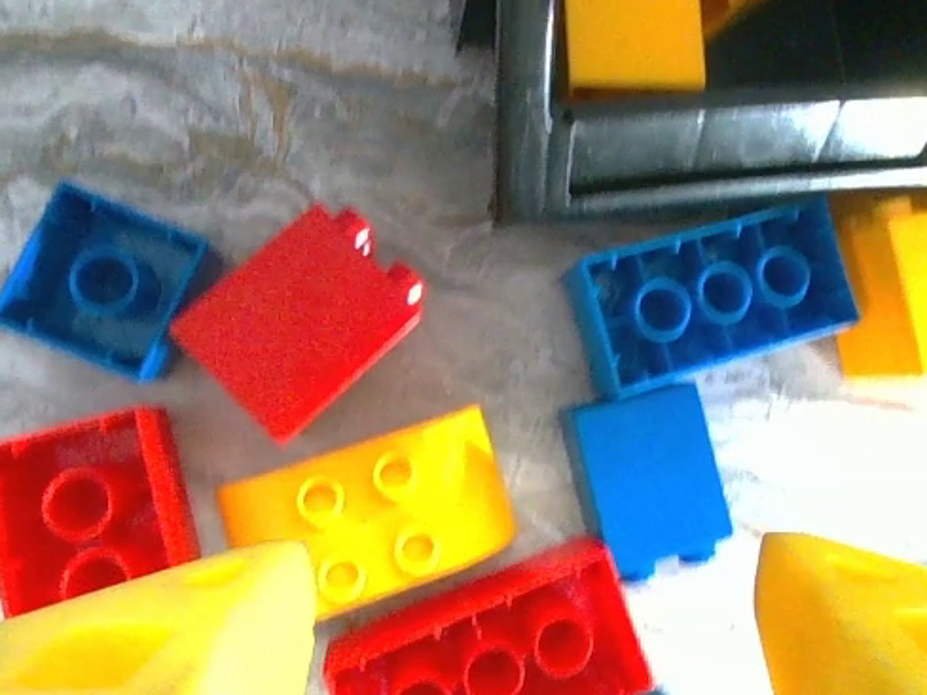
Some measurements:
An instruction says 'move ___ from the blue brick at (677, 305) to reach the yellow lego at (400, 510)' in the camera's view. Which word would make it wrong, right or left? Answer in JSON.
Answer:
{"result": "right"}
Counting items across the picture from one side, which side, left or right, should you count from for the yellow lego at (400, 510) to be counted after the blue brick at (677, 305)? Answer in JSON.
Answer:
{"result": "right"}
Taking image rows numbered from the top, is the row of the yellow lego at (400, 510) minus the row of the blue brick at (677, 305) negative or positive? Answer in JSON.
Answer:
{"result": "positive"}
